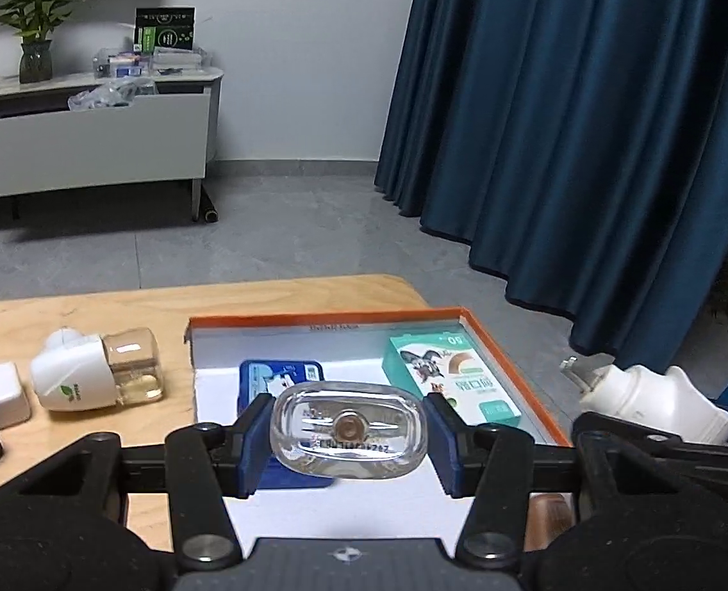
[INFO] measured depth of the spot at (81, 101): 38.7 inches
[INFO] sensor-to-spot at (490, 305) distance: 51.0 inches
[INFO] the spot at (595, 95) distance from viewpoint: 38.8 inches
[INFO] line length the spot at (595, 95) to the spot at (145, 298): 42.2 inches
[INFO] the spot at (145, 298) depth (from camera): 16.4 inches
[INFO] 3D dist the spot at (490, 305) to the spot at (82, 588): 51.6 inches
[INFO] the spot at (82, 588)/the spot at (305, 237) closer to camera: The spot at (82, 588)
